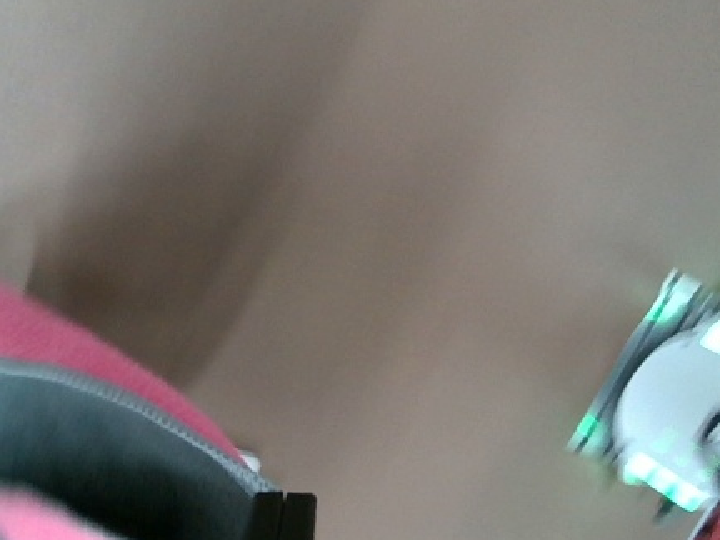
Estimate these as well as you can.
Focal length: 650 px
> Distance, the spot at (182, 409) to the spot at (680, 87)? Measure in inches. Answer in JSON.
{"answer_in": 21.0}
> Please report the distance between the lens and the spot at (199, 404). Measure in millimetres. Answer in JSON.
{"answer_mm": 492}
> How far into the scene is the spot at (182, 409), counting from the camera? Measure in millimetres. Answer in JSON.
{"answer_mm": 213}
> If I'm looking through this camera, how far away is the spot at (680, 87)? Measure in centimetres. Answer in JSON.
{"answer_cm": 57.5}
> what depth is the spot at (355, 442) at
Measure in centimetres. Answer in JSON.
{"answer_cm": 55.8}
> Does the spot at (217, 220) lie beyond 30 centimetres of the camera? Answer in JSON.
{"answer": true}
